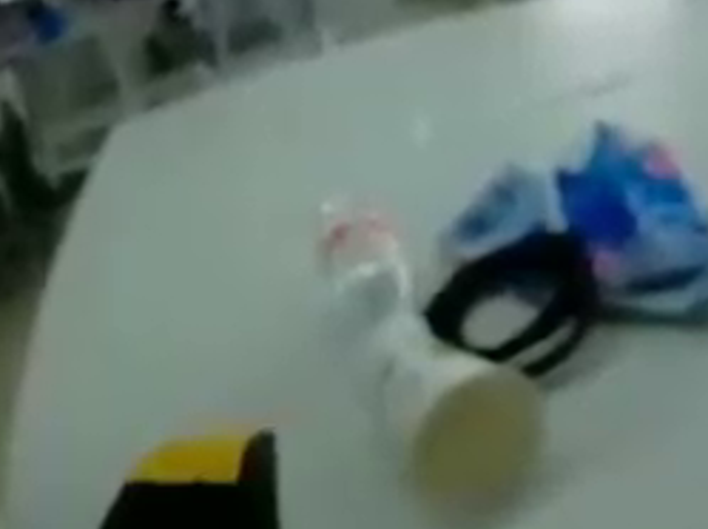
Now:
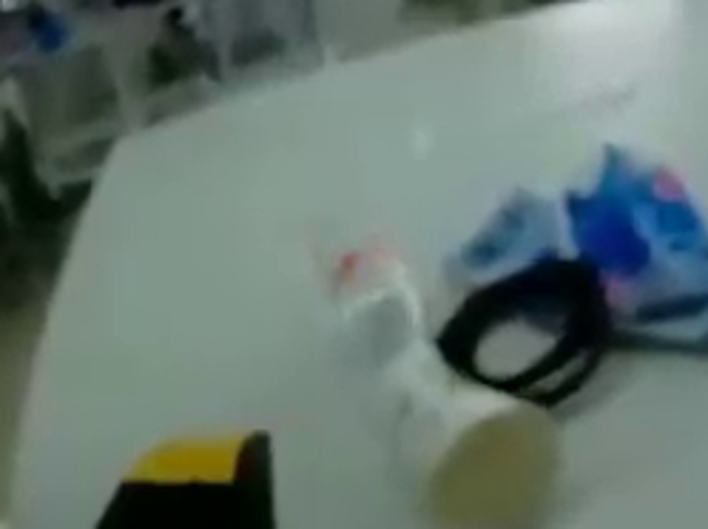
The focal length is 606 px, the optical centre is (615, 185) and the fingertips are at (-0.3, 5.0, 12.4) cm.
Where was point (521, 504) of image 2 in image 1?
[504, 472]
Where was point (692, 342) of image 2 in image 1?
[678, 314]
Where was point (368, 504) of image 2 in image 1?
[355, 474]
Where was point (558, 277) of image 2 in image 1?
[546, 250]
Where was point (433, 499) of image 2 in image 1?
[416, 466]
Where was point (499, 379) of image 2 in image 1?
[483, 348]
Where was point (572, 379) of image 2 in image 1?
[558, 349]
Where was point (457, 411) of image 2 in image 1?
[438, 376]
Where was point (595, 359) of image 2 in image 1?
[581, 331]
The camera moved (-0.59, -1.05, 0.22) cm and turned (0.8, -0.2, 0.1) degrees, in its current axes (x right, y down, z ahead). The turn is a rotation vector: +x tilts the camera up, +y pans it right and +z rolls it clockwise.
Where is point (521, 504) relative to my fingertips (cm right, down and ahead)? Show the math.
Same point in image 1: (504, 472)
Lens distortion: too large to triangulate
Depth by eye ≈ 24.7 cm
Right of the camera ≈ -4.3 cm
Down from the camera ≈ 14.6 cm
From the fingertips = (right, down, depth) − fingertips = (-4.3, 14.6, 24.7) − (-0.3, 5.0, 12.4) = (-4.0, 9.6, 12.3) cm
Is that point where the fingertips would close? no
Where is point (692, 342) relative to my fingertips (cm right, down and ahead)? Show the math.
Same point in image 1: (678, 314)
Lens distortion: too large to triangulate
Depth by eye ≈ 35.8 cm
Right of the camera ≈ 4.6 cm
Down from the camera ≈ 9.5 cm
From the fingertips = (right, down, depth) − fingertips = (4.6, 9.5, 35.8) − (-0.3, 5.0, 12.4) = (4.9, 4.5, 23.4) cm
Is that point where the fingertips would close? no
